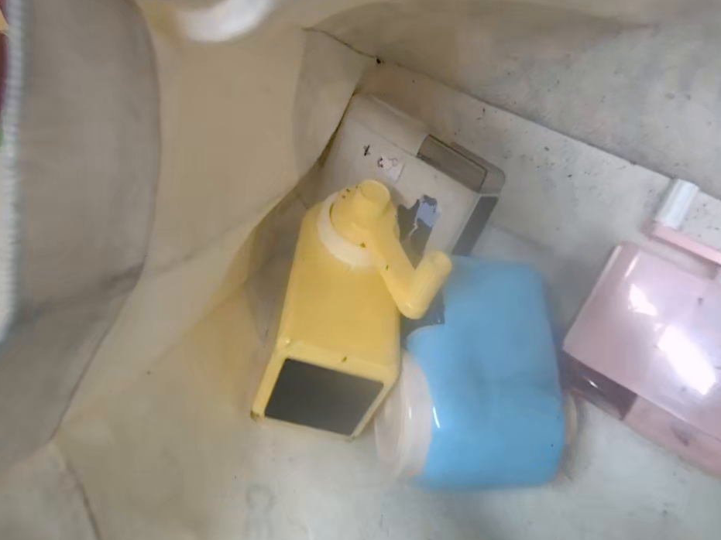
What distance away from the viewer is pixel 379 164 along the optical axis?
9.51 inches

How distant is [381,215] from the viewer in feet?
0.638

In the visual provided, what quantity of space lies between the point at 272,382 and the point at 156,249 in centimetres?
7.0

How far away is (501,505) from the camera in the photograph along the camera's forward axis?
220mm

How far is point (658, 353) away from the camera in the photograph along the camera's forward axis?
0.650 ft

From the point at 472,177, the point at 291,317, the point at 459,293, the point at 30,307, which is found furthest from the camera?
the point at 472,177

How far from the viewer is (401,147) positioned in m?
0.235

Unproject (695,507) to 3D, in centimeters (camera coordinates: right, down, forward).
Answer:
(14.5, 9.6, 21.7)

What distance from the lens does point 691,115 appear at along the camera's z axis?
0.192 metres

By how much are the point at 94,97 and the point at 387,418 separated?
0.135 metres

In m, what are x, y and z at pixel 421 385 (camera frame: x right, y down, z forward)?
(0.021, 0.037, 0.177)

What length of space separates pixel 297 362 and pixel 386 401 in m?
0.035

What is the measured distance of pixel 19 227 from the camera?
0.084m

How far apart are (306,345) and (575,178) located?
0.493 ft

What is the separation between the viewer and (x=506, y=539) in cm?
21.2

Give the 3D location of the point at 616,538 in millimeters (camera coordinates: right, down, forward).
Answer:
(108, 106, 212)

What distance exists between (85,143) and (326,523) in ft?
0.547

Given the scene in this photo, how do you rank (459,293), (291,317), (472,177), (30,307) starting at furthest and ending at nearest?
(472,177)
(459,293)
(291,317)
(30,307)

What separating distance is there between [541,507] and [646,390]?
66mm

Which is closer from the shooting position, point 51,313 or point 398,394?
point 51,313

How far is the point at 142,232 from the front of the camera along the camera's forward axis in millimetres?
115

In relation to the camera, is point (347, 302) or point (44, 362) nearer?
point (44, 362)

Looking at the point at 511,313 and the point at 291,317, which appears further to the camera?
the point at 511,313
